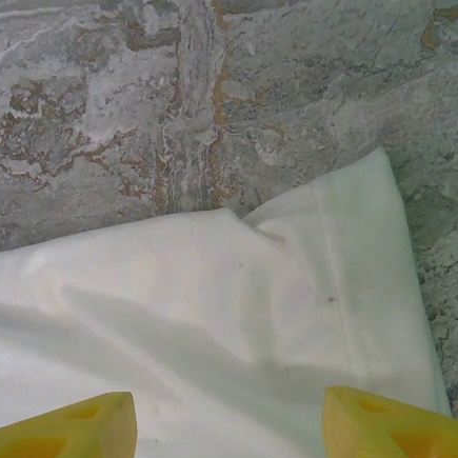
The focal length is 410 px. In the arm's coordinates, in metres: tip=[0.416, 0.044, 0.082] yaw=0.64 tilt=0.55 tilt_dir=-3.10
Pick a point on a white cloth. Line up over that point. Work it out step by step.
White cloth: pixel (219, 316)
Spot straight below the gripper: (297, 336)
Gap right in the image ≈ -0.031 m
Gap up in the image ≈ 0.004 m
Image right, in the arm's axes = (cos(yaw), sin(yaw)) = (cos(0.64), sin(0.64)) = (0.802, 0.597)
Image up, in the arm's axes = (-sin(yaw), cos(yaw)) = (-0.597, 0.802)
Move = gap right · image right + gap up · image up = -0.031 · (0.802, 0.597) + 0.004 · (-0.597, 0.802) = (-0.027, -0.015) m
Target = tip + move = (0.416, 0.044) + (-0.027, -0.015) = (0.389, 0.029) m
Length of the move = √((-0.027)² + (-0.015)²) = 0.031 m
Lined up before moving (within 0.02 m)? 0.031 ≥ 0.02, so no
